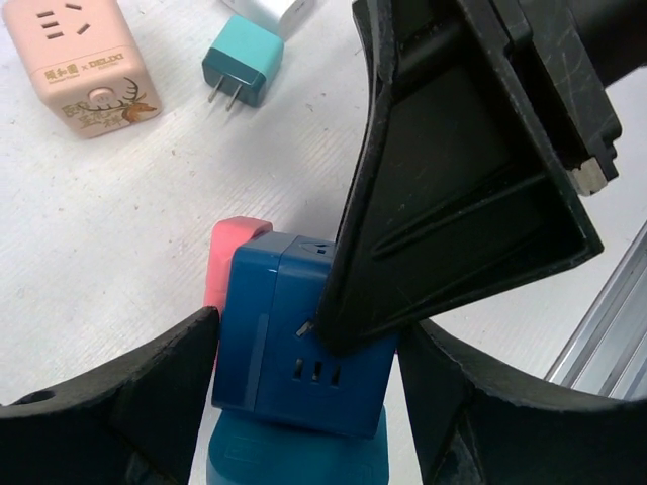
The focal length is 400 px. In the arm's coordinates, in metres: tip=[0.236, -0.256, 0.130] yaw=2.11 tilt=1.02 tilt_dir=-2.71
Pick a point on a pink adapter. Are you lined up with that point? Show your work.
Pink adapter: pixel (77, 50)
Where the gripper would land if it went straight down: (308, 310)
Error right in the image ≈ -0.116 m
Error up in the image ≈ 0.135 m
Image right, in the arm's axes = (cos(yaw), sin(yaw)) = (cos(2.11), sin(2.11)) = (-0.513, 0.858)
Image up, in the arm's axes = (-sin(yaw), cos(yaw)) = (-0.858, -0.513)
Move = error right × image right + error up × image up = -0.116 × (-0.513, 0.858) + 0.135 × (-0.858, -0.513) = (-0.056, -0.169) m
Target = tip + move = (0.236, -0.256) + (-0.056, -0.169) = (0.180, -0.425) m
Distance to move = √((-0.056)² + (-0.169)²) = 0.178 m
Lined up (within 0.02 m)? 0.178 ≥ 0.02, so no
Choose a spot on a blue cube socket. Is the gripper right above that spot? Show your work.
Blue cube socket: pixel (277, 376)
Where the gripper would land if it went straight down: (308, 310)
Error right in the image ≈ -0.011 m
Error up in the image ≈ -0.022 m
Image right, in the arm's axes = (cos(yaw), sin(yaw)) = (cos(2.11), sin(2.11)) = (-0.513, 0.858)
Image up, in the arm's axes = (-sin(yaw), cos(yaw)) = (-0.858, -0.513)
Move = error right × image right + error up × image up = -0.011 × (-0.513, 0.858) + (-0.022) × (-0.858, -0.513) = (0.025, 0.002) m
Target = tip + move = (0.236, -0.256) + (0.025, 0.002) = (0.261, -0.254) m
Distance to move = √(0.025² + 0.002²) = 0.025 m
Lined up (within 0.02 m)? 0.025 ≥ 0.02, so no
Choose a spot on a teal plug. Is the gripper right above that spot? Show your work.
Teal plug: pixel (241, 63)
Where the gripper would land if it went straight down: (308, 310)
Error right in the image ≈ -0.034 m
Error up in the image ≈ 0.159 m
Image right, in the arm's axes = (cos(yaw), sin(yaw)) = (cos(2.11), sin(2.11)) = (-0.513, 0.858)
Image up, in the arm's axes = (-sin(yaw), cos(yaw)) = (-0.858, -0.513)
Move = error right × image right + error up × image up = -0.034 × (-0.513, 0.858) + 0.159 × (-0.858, -0.513) = (-0.119, -0.111) m
Target = tip + move = (0.236, -0.256) + (-0.119, -0.111) = (0.117, -0.367) m
Distance to move = √((-0.119)² + (-0.111)²) = 0.163 m
Lined up (within 0.02 m)? 0.163 ≥ 0.02, so no
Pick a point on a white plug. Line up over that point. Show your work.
White plug: pixel (279, 17)
Where the gripper would land if it went straight down: (308, 310)
Error right in the image ≈ -0.010 m
Error up in the image ≈ 0.195 m
Image right, in the arm's axes = (cos(yaw), sin(yaw)) = (cos(2.11), sin(2.11)) = (-0.513, 0.858)
Image up, in the arm's axes = (-sin(yaw), cos(yaw)) = (-0.858, -0.513)
Move = error right × image right + error up × image up = -0.010 × (-0.513, 0.858) + 0.195 × (-0.858, -0.513) = (-0.162, -0.109) m
Target = tip + move = (0.236, -0.256) + (-0.162, -0.109) = (0.074, -0.365) m
Distance to move = √((-0.162)² + (-0.109)²) = 0.195 m
Lined up before moving (within 0.02 m)? 0.195 ≥ 0.02, so no
